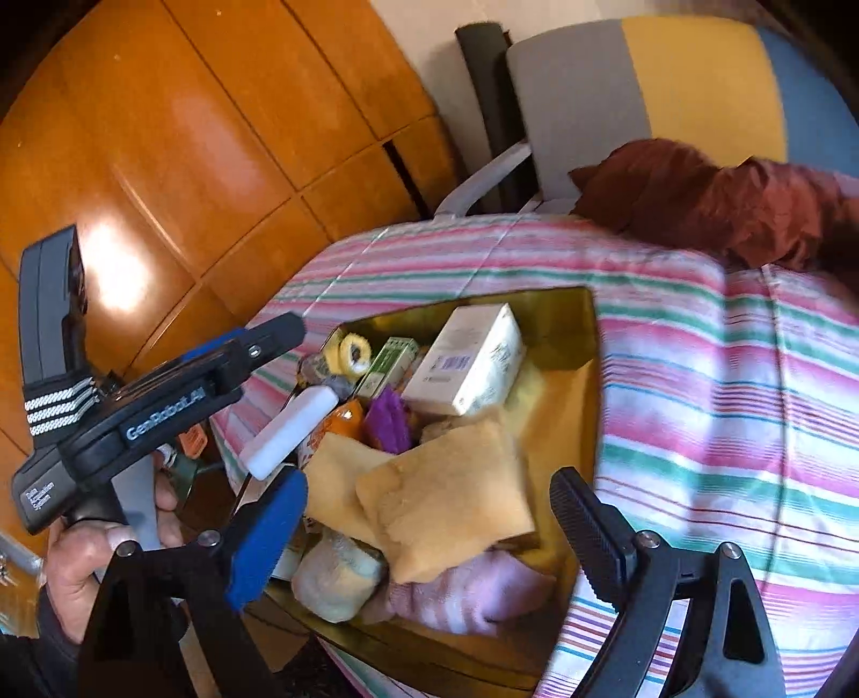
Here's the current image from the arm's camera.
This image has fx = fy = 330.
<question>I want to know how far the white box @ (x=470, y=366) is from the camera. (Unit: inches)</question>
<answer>8.5</answer>
